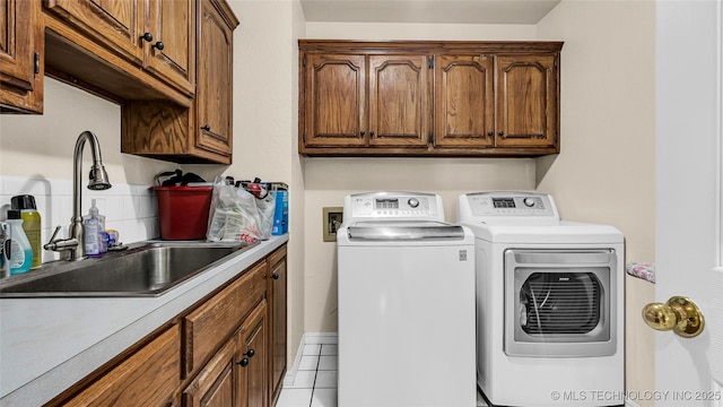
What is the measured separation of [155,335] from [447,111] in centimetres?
215

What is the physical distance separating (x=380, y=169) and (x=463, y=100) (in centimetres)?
73

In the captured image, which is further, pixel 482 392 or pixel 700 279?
pixel 482 392

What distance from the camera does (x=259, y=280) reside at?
152cm

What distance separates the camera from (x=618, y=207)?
1936mm

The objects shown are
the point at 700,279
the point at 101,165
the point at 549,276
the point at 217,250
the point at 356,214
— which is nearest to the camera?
the point at 700,279

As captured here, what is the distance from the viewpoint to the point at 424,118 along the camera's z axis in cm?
245

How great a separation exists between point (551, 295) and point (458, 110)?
1.25 metres

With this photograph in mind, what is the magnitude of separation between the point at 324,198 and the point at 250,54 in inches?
41.3

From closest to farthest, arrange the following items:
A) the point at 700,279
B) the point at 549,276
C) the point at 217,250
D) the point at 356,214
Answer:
1. the point at 700,279
2. the point at 217,250
3. the point at 549,276
4. the point at 356,214

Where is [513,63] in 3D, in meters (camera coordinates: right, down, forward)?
(0.99, -0.91, 2.46)

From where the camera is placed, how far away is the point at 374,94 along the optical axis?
243 centimetres

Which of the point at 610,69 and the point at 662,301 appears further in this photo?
the point at 610,69

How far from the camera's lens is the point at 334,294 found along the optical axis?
2.72 meters

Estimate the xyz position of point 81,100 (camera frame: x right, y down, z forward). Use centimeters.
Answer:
(-104, -38, 141)

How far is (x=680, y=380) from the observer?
23.3 inches

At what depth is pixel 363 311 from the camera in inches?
71.4

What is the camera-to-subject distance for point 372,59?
2.44 m

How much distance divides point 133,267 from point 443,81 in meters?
2.00

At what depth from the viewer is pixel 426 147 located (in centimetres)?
246

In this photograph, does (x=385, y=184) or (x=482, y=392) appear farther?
(x=385, y=184)

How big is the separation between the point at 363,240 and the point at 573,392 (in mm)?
1267

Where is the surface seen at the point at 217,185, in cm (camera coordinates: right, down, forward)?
(-68, -8, 180)
